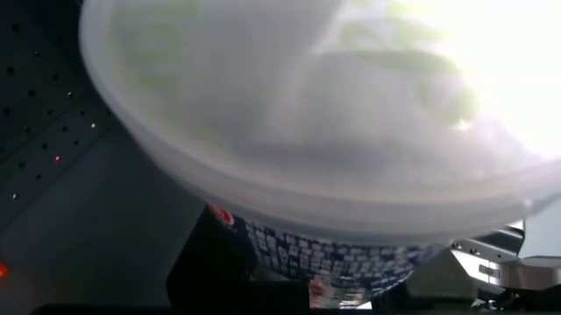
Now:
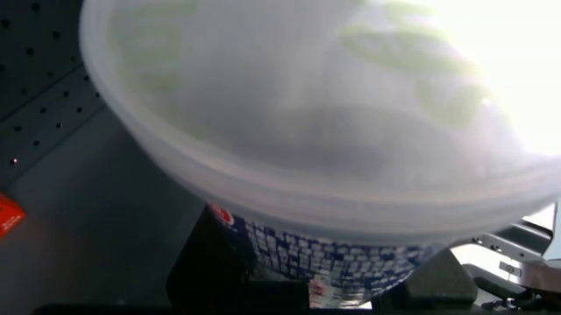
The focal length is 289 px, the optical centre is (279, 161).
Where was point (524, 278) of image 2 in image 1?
[502, 279]
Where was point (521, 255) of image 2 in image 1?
[499, 256]
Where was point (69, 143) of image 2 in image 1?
[68, 175]
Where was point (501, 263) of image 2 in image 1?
[481, 266]
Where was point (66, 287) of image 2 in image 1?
out of view
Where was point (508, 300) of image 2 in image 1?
[490, 302]
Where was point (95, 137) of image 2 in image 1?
[93, 168]
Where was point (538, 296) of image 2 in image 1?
[517, 295]
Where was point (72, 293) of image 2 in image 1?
out of view
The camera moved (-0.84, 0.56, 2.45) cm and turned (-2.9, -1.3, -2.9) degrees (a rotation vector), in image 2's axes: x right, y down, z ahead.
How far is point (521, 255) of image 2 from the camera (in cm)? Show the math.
In image 1: (499, 256)
Lens distortion: small
With the camera's turn undone = (499, 256) rotated by (2.9, 1.3, 2.9) degrees = (501, 253)
Disparity in x = 501 - 521 = -20 px
Pixels from centre = 501 - 279 = 222 px
Depth = (focal length * move right - pixels from centre * move ahead) / disparity = (289 * (-0.84) - 222 * 2.45) / (-20) = (-242.76 - 543.9) / (-20) = -786.66 / (-20) = 39.3 cm
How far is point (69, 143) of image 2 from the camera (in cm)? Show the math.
In image 1: (68, 175)
Lens distortion: small
With the camera's turn undone = (68, 175) rotated by (2.9, 1.3, 2.9) degrees = (78, 150)
Disparity in x = 78 - 69 = 9 px, too small to triangulate
Depth by eye ≈ 29.2 cm
